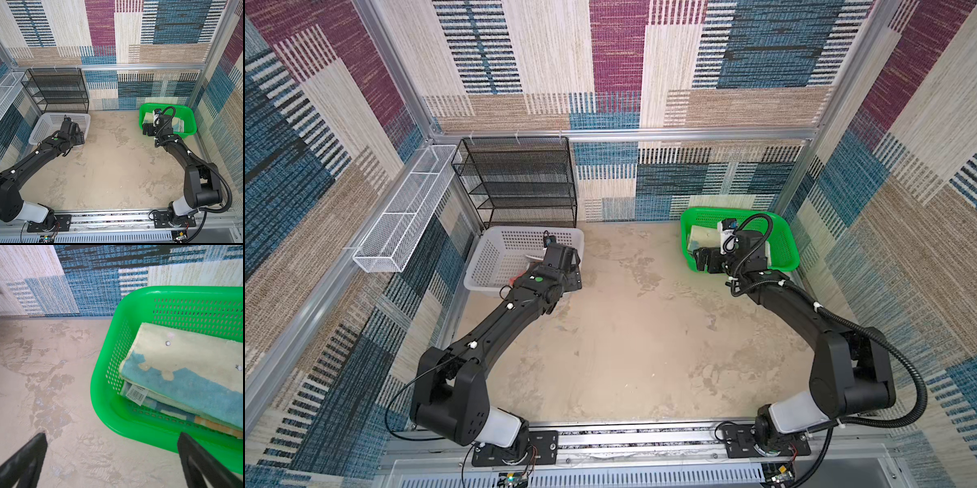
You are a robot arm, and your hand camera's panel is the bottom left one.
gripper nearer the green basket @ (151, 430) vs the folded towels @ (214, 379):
green basket
